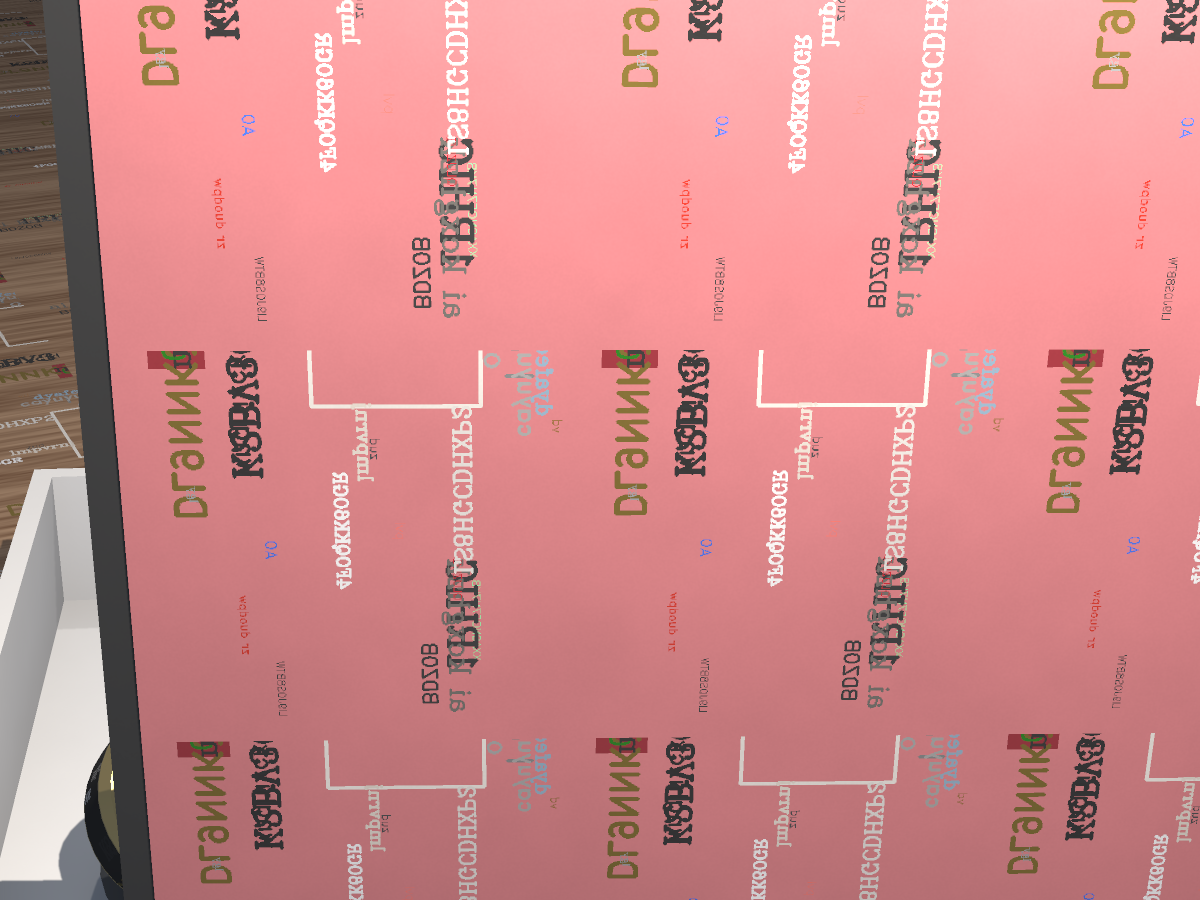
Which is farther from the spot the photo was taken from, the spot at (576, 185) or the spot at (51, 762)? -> the spot at (51, 762)
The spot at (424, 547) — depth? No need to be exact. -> 59 centimeters
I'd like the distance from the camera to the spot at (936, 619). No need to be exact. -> 60 centimeters
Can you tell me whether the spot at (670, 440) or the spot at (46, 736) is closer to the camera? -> the spot at (670, 440)
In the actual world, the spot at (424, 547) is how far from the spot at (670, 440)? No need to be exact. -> 7 centimeters
